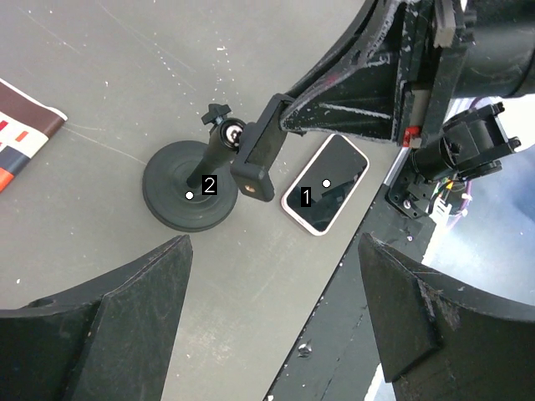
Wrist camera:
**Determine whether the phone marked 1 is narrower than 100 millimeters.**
Yes

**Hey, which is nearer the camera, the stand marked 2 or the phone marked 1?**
The stand.

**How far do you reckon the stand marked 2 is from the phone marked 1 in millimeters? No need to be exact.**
Just about 190 millimeters.

